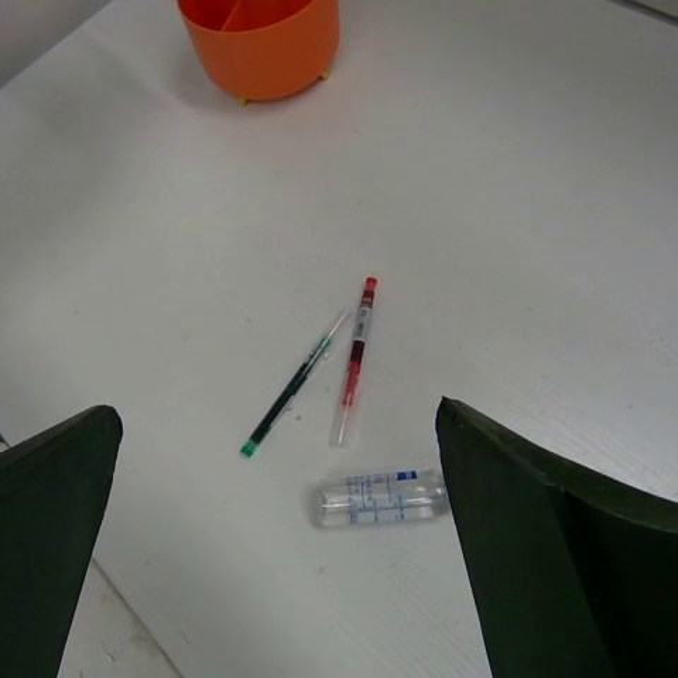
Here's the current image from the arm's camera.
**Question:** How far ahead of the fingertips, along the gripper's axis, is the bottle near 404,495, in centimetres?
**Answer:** about 7.7 cm

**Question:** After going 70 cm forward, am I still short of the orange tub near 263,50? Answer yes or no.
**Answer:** no

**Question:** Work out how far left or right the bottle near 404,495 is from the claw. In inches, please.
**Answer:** 3.0 in to the right

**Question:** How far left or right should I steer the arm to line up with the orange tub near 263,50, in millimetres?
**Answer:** 23 mm to the left

